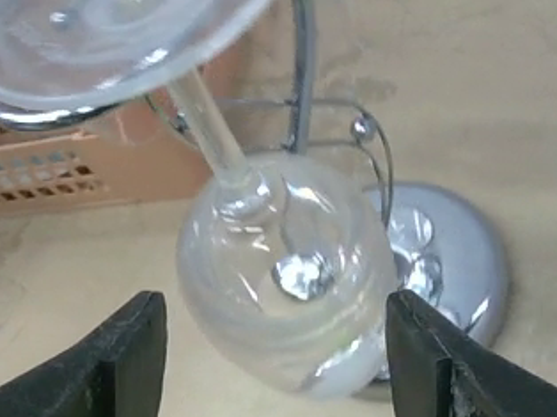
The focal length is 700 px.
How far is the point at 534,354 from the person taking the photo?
1.303 ft

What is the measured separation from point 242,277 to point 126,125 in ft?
1.06

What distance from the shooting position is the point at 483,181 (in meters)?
0.47

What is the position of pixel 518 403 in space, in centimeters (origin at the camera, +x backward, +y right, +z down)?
(-8.5, 3.0, 2.4)

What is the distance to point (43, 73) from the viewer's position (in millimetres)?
129

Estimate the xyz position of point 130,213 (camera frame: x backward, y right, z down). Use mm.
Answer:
(-581, -123, 5)

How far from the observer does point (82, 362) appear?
0.10m

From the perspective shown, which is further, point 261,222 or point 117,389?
point 261,222

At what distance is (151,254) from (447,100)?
0.26 m

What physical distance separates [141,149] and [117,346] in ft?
1.38

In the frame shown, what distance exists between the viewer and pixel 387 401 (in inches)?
16.33

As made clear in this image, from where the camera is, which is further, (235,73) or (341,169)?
(235,73)

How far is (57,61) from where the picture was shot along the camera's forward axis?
129 mm

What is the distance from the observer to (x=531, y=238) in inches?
17.15

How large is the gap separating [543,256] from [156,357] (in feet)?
1.13

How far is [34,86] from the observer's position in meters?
0.13

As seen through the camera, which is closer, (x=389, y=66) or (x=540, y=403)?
(x=540, y=403)

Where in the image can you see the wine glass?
[277,265]
